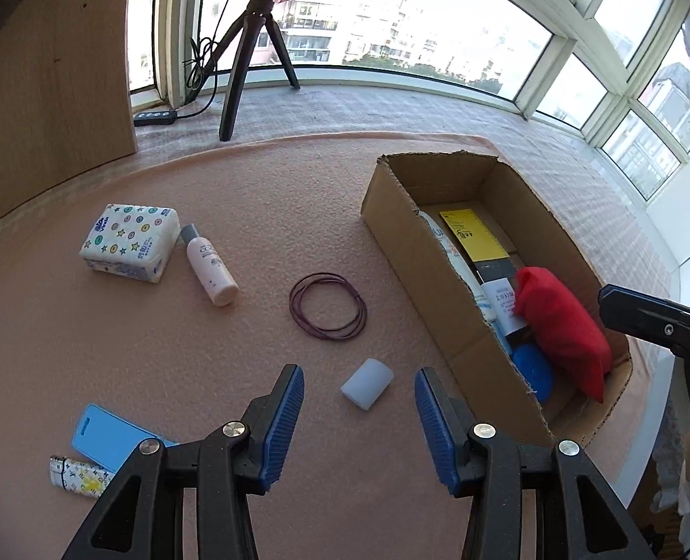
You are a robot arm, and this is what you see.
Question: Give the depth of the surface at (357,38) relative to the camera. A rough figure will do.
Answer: About 0.43 m

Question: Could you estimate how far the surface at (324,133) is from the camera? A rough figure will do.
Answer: About 0.35 m

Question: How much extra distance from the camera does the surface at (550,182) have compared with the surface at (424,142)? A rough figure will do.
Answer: About 0.08 m

